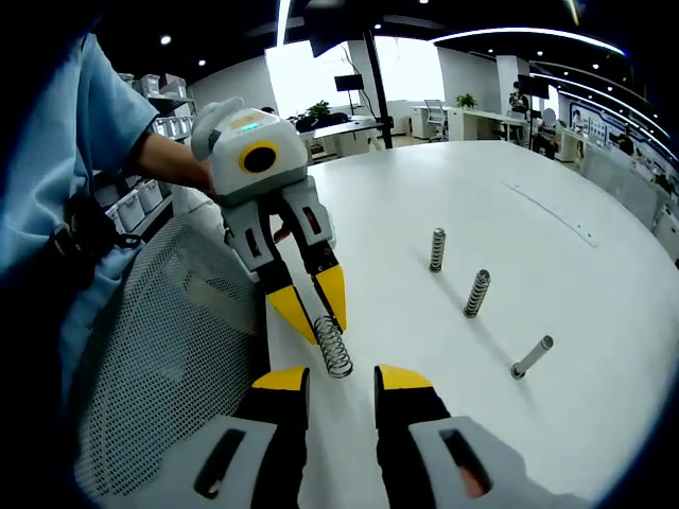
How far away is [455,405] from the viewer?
0.144 metres

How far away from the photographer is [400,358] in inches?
7.55

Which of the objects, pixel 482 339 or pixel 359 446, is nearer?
pixel 359 446

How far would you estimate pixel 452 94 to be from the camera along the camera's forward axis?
138.01 inches

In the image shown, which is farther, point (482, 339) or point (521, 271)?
point (521, 271)

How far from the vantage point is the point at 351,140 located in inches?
99.84

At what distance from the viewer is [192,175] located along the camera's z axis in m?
0.211

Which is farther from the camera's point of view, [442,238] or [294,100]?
[294,100]

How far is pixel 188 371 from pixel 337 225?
31.9 cm

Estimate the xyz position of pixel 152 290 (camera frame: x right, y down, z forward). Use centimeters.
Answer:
(-19.3, 2.8, 16.4)

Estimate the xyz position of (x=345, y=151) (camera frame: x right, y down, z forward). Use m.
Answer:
(0.022, -1.427, 2.617)

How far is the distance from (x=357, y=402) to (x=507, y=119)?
12.701 feet

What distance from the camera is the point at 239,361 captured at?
0.213 m

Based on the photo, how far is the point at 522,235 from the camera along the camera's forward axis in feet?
0.928

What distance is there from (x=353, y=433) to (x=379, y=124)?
3.372ft

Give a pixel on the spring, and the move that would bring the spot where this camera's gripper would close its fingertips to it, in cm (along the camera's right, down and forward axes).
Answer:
(333, 347), offset (-1.0, -0.7, 1.2)

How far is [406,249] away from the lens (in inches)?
12.10

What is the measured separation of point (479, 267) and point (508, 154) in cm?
76.3
